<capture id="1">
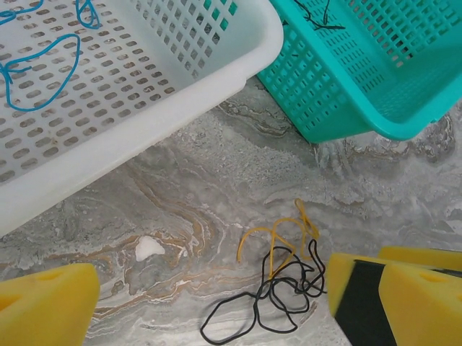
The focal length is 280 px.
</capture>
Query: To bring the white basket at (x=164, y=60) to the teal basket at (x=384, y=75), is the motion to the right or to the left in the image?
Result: right
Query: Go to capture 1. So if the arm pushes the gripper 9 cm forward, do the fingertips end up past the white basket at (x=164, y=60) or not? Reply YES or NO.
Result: NO
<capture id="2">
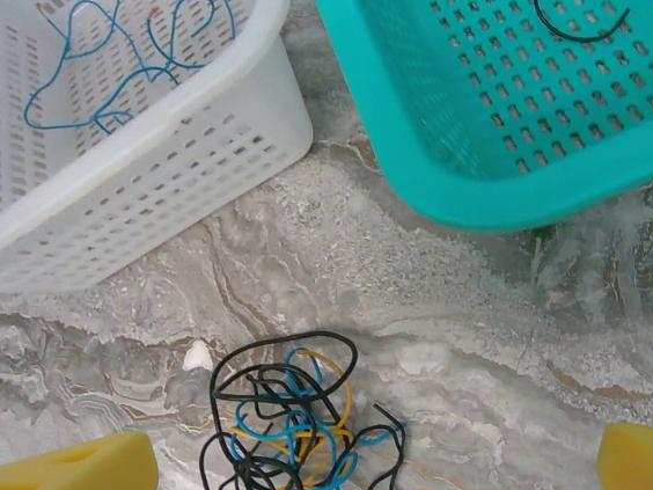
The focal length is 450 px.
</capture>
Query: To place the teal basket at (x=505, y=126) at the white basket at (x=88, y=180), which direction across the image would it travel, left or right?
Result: left
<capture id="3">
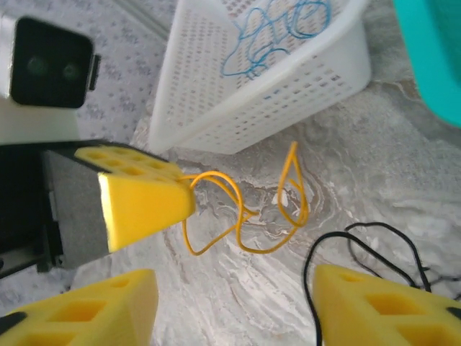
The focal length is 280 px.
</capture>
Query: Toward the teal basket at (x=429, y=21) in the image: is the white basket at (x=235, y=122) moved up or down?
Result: up
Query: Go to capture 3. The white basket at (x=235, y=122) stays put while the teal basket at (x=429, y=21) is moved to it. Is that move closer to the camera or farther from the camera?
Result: farther
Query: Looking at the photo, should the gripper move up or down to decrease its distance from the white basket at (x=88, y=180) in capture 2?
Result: up
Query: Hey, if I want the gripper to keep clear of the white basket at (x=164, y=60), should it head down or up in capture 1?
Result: down
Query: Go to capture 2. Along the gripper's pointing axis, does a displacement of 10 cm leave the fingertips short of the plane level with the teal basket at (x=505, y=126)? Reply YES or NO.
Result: YES
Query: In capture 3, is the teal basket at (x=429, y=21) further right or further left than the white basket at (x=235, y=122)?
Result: right
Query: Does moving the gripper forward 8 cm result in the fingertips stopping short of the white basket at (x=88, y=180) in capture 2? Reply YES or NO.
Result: YES
